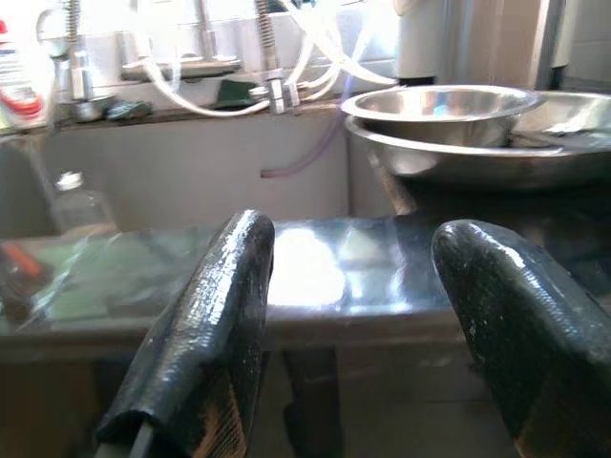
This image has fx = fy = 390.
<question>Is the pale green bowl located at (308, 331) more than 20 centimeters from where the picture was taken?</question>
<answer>Not in frame</answer>
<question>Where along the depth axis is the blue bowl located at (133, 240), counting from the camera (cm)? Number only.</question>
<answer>No blue bowl in view</answer>
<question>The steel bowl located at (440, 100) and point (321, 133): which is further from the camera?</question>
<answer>point (321, 133)</answer>
